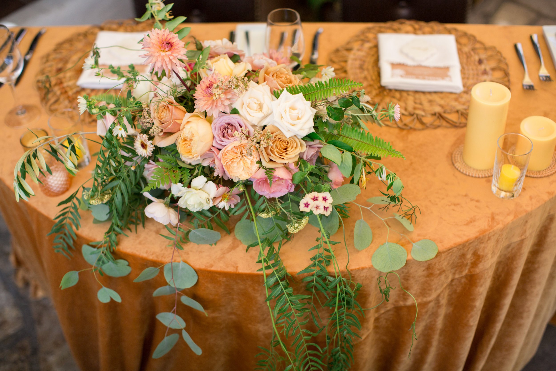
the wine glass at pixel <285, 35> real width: 0.07 m
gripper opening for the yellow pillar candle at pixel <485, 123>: 0.06 m
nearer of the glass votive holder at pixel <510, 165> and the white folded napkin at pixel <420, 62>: the glass votive holder
